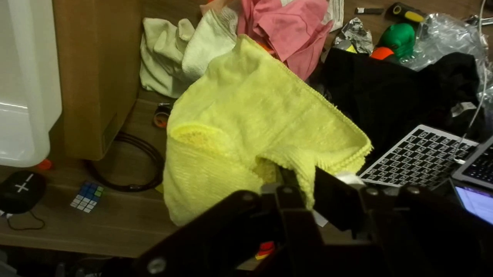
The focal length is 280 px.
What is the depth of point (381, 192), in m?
0.12
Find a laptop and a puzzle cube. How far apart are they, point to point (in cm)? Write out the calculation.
Laptop: at (482, 165), depth ≈ 70.4 cm
Puzzle cube: at (87, 196), depth ≈ 79.7 cm
Difference in the image plane ≈ 103.9 cm
Depth difference = 79.7 - 70.4 = 9.3 cm
Distance = sqrt(difference in the image plane^2 + depth difference^2) = sqrt(103.9^2 + 9.3^2) = 104.3 cm
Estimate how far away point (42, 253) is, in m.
2.16
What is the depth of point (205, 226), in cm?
10.1
